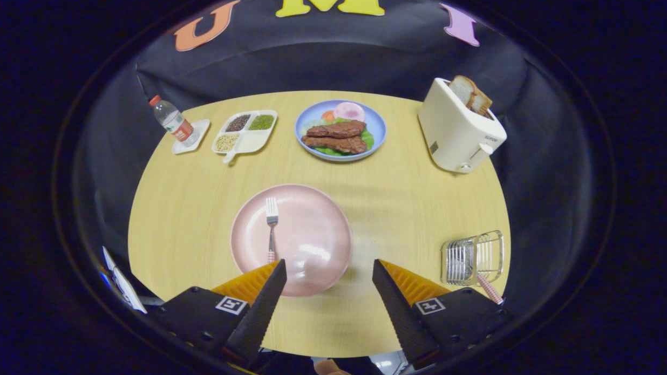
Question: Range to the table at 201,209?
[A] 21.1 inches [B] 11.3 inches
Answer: B

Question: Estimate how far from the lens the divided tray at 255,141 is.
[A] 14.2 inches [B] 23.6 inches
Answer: A

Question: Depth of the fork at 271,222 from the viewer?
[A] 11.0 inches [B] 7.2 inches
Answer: A

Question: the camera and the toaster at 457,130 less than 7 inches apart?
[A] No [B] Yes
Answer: A

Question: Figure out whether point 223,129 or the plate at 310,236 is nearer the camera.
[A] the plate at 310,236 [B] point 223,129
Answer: A

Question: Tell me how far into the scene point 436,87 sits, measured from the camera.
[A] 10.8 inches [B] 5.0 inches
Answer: A

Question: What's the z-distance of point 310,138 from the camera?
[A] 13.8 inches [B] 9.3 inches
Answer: A

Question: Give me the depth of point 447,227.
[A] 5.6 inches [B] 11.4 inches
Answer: B

